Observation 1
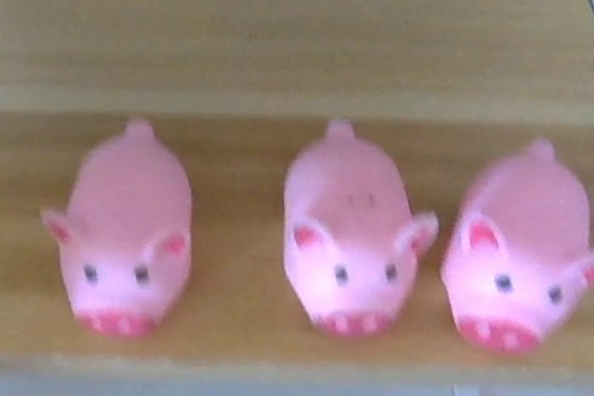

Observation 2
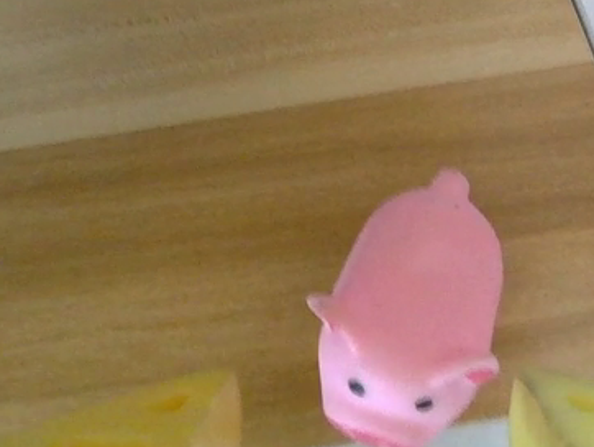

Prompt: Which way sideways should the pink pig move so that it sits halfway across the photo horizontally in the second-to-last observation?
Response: right

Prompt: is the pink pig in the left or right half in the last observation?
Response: right

